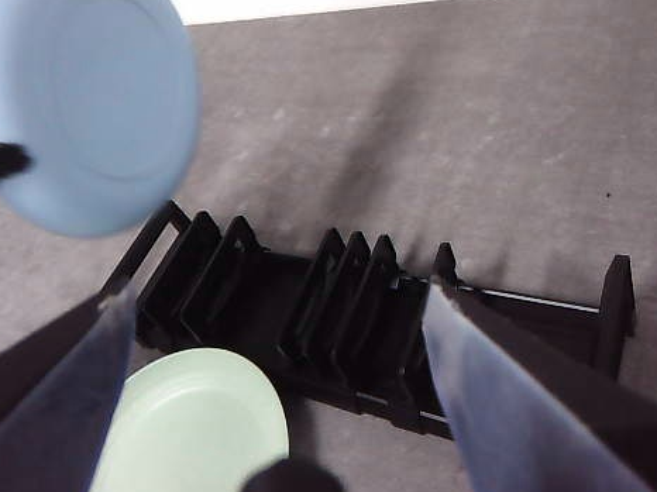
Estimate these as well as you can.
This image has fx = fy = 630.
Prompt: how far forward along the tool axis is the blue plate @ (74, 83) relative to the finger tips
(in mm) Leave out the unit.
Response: 263

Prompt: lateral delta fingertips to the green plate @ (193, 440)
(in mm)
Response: 70 left

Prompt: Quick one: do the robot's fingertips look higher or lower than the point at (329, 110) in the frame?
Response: lower

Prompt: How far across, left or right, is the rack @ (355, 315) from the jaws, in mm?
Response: 52 right

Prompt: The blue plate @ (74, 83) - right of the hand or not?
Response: no

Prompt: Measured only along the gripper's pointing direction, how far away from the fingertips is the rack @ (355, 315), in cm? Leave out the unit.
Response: 25.8

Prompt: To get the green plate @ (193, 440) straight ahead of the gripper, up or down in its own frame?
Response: down

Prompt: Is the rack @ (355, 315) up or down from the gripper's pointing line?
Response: down

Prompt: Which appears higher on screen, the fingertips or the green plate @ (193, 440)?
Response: the fingertips

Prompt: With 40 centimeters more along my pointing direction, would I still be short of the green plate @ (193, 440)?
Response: no

